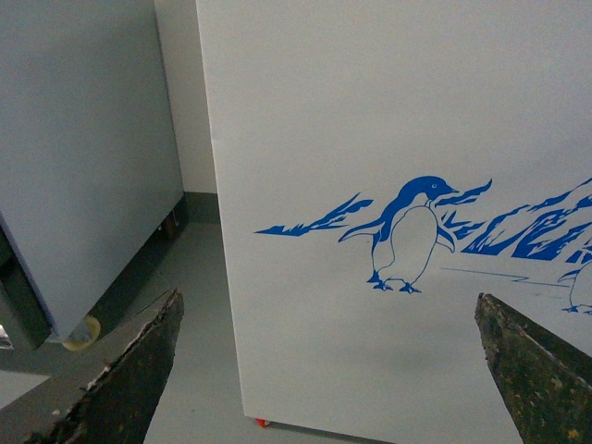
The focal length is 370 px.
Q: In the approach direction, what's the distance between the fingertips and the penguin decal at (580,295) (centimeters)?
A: 18.4
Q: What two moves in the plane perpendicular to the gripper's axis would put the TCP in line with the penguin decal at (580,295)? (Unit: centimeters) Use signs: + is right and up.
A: [25.5, -15.5]
